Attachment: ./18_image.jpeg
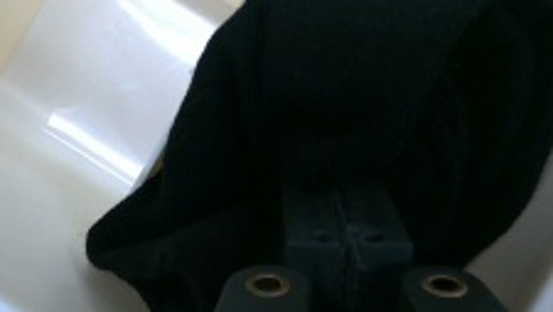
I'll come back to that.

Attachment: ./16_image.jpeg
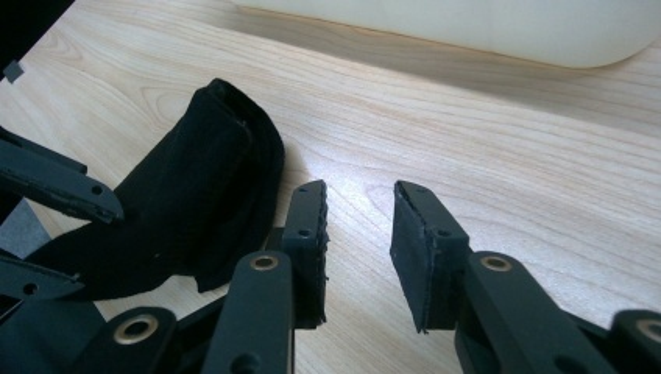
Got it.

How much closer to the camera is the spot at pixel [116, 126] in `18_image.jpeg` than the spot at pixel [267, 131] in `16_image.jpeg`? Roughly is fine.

33 millimetres

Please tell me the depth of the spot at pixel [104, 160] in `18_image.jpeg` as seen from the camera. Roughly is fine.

142 millimetres

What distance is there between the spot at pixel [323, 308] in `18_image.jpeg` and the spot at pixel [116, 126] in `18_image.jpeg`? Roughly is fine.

87 millimetres

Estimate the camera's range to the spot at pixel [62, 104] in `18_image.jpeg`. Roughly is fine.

142 millimetres

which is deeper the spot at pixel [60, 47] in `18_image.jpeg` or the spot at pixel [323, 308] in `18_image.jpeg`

The spot at pixel [60, 47] in `18_image.jpeg`

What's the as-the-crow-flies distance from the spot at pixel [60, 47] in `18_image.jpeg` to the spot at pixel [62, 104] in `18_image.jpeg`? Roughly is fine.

15 millimetres

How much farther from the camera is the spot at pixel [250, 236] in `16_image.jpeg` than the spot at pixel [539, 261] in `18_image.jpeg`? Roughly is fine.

109 millimetres

